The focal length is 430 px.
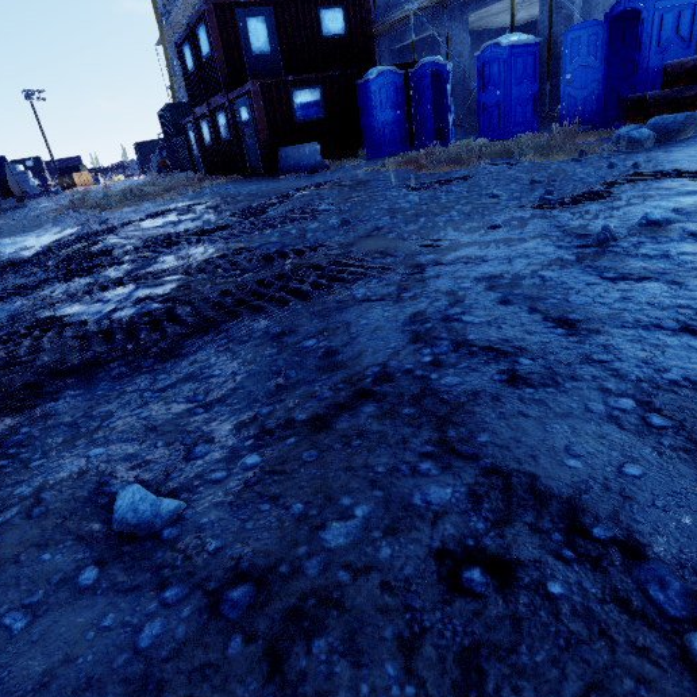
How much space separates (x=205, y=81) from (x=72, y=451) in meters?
16.8

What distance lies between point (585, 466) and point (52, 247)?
7951mm

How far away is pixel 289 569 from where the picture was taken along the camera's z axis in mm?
996

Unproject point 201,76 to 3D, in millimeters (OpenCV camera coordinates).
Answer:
(-5340, -9919, 14783)

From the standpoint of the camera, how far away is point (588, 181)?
4.71 meters

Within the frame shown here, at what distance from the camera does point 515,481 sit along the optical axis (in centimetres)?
113

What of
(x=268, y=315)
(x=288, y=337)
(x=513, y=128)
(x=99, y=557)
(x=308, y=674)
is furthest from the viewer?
(x=513, y=128)

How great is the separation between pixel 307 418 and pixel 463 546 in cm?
78

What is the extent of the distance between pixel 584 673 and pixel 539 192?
4.92 metres

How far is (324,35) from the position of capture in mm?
14420

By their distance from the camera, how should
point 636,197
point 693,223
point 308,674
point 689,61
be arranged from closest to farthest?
point 308,674 → point 693,223 → point 636,197 → point 689,61

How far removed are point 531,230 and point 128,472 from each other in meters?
2.96

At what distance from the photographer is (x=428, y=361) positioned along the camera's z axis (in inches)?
69.7

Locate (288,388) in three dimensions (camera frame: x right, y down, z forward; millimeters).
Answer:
(-275, 173, 1940)

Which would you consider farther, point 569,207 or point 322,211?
point 322,211

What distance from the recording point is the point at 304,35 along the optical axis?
14.1 m

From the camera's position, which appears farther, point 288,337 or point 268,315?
point 268,315

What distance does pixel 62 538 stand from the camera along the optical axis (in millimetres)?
1239

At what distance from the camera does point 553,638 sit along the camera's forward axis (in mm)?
812

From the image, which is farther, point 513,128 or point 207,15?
point 207,15

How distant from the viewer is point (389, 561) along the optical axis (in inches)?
38.4

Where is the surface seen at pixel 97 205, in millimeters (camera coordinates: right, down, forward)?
(-7393, -4214, 11987)

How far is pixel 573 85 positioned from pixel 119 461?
440 inches
